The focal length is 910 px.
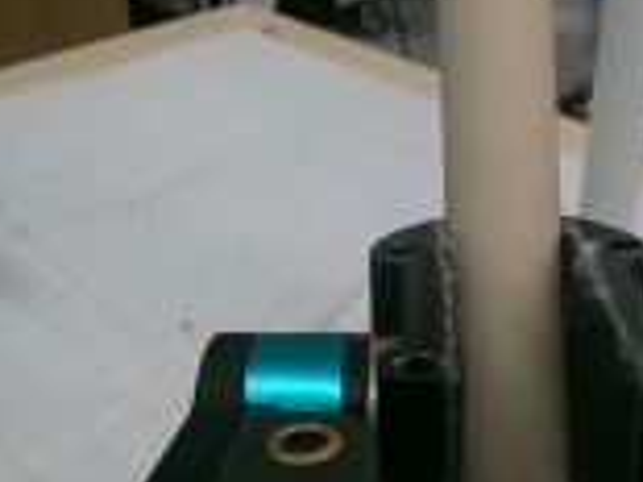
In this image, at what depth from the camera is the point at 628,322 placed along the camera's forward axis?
0.079 metres

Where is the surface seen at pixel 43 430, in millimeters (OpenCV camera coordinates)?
(-102, 71, 346)

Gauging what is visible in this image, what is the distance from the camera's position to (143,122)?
0.579 m

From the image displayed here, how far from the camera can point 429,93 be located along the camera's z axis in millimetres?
626

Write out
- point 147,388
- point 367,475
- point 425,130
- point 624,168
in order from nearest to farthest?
point 367,475, point 624,168, point 147,388, point 425,130

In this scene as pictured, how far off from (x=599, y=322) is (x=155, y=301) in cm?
34.3

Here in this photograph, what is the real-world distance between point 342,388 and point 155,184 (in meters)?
0.440

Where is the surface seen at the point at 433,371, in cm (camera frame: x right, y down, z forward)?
(1.0, 1.1, 7.5)

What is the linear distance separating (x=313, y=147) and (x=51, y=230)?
0.505 ft

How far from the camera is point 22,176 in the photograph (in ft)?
1.723

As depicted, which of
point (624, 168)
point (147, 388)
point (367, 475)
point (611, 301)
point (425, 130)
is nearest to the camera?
point (367, 475)

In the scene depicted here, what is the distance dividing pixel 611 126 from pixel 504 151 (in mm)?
187

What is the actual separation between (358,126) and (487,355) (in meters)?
0.466

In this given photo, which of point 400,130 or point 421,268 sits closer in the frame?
point 421,268

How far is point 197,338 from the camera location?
386 millimetres

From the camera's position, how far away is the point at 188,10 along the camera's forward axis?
2.350 metres

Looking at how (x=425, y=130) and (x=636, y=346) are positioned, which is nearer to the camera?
(x=636, y=346)

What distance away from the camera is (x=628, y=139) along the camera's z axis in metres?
0.272

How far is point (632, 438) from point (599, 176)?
0.221 meters

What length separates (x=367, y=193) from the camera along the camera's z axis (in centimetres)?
48.5

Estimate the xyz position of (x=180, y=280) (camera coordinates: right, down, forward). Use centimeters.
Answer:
(-6.4, 1.8, 42.4)

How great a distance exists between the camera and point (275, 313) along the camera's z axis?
0.398 m

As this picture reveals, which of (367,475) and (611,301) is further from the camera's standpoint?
(611,301)
